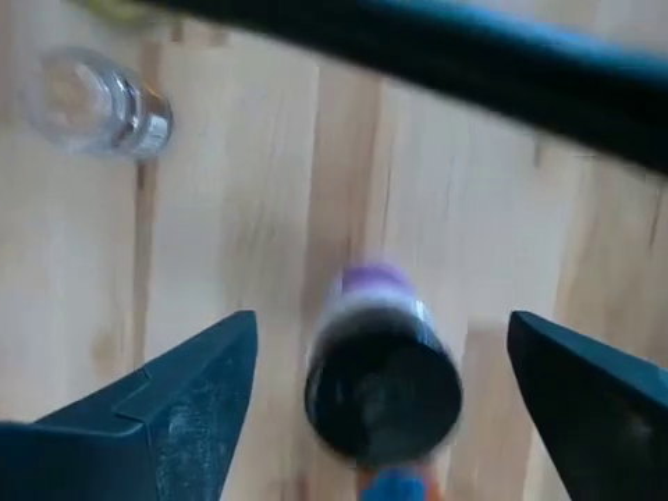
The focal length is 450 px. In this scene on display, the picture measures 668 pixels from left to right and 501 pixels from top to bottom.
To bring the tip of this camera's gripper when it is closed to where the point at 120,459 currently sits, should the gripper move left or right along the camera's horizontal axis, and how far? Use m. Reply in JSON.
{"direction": "left", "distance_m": 0.037}

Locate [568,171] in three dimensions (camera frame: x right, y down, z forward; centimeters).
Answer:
(11.6, -3.9, 22.2)

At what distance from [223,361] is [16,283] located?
0.209 m

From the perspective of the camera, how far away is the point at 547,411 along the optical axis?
0.288 ft

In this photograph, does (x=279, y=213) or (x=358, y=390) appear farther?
(x=279, y=213)

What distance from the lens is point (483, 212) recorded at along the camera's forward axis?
0.225 metres

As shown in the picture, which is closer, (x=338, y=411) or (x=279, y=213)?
(x=338, y=411)

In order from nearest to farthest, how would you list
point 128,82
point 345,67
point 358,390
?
point 358,390 < point 128,82 < point 345,67

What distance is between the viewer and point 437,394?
121mm

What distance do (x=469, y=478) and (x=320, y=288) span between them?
0.444ft

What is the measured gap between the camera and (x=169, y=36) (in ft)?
0.709

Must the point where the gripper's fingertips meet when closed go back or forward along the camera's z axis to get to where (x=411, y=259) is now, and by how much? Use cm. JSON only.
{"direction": "forward", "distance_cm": 12.1}

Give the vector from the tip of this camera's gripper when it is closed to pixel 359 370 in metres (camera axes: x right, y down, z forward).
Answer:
(-0.005, 0.013, 0.011)

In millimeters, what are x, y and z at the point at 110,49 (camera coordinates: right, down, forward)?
(-107, -96, 217)

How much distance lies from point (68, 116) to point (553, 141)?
0.211 m

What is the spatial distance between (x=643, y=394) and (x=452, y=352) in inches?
6.93

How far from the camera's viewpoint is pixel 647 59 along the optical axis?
0.701ft

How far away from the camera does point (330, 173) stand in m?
0.224

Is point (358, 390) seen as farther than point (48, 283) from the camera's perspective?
No

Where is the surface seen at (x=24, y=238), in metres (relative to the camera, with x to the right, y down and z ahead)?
(-0.158, -0.006, 0.231)

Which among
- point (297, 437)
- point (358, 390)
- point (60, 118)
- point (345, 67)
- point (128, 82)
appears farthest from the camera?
point (297, 437)

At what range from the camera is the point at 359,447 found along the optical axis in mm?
121

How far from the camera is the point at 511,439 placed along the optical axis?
0.799ft

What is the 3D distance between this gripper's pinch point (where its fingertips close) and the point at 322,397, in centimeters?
2.7

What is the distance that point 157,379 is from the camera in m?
0.071

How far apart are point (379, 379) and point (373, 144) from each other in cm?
13.3

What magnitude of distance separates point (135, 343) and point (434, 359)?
6.98 inches
